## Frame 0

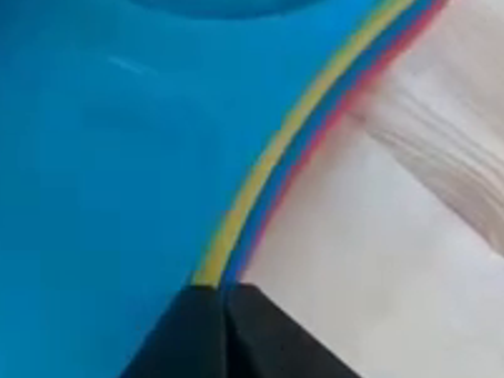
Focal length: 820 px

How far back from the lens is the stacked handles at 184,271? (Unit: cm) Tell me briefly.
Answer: Close to 10.8 cm.
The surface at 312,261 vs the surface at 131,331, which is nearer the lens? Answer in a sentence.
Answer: It's the surface at 131,331.
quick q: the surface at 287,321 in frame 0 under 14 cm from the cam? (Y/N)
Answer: Y.
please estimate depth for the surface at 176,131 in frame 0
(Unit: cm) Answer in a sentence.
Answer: Its depth is about 10.8 cm.
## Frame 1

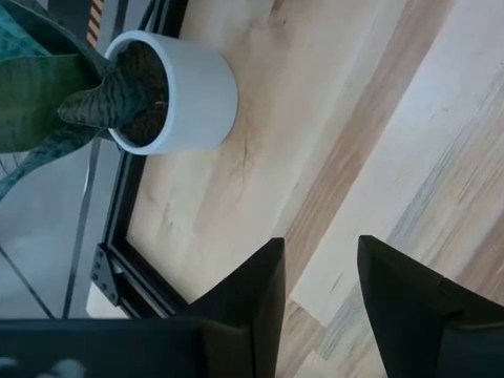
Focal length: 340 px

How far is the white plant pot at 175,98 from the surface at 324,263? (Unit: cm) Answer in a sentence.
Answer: I get 17.9 cm.
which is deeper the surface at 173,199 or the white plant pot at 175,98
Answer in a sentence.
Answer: It's the surface at 173,199.
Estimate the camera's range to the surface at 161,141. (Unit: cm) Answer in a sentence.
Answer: It's roughly 28.0 cm from the lens.
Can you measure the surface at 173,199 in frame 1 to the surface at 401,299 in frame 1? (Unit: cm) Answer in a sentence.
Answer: I'd say 34.6 cm.
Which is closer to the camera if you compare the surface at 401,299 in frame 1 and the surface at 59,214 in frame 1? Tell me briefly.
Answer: Closer: the surface at 401,299 in frame 1
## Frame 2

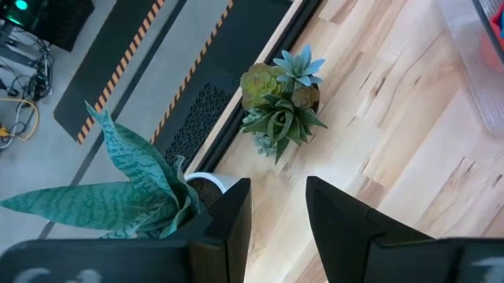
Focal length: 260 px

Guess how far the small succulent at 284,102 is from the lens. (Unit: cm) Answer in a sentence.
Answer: The small succulent at 284,102 sits about 28.2 cm away.
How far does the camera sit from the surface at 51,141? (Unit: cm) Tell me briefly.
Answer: Around 202.7 cm.
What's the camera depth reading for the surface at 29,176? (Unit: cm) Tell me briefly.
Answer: Looks like 206.9 cm.
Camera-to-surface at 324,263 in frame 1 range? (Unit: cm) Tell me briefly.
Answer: 28.6 cm from the camera.
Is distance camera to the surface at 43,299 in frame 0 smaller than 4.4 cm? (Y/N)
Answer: N.
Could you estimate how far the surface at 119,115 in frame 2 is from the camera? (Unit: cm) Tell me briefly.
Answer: 176.1 cm, roughly.
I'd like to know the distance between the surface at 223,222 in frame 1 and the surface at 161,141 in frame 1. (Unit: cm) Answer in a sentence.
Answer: I get 10.9 cm.
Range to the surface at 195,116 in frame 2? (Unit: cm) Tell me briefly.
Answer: 79.5 cm, roughly.
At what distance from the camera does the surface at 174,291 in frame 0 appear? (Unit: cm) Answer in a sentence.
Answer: It's 10.7 cm away.
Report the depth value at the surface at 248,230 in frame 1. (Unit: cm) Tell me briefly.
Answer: Looks like 33.2 cm.
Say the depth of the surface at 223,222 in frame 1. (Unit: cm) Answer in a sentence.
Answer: That's 35.0 cm.
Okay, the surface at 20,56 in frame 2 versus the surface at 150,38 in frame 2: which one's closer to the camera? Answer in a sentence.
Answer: The surface at 150,38 in frame 2 is nearer the lens.
